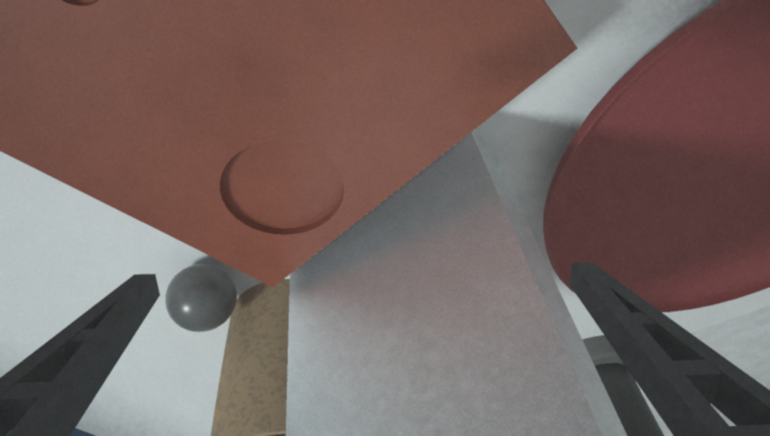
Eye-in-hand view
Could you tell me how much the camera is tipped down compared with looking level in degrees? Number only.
46
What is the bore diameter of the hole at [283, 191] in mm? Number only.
53
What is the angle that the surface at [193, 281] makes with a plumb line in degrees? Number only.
10
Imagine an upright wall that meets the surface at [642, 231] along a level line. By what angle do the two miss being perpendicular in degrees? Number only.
0
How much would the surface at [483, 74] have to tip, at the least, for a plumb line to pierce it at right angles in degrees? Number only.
0
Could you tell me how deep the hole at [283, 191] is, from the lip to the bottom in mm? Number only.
4
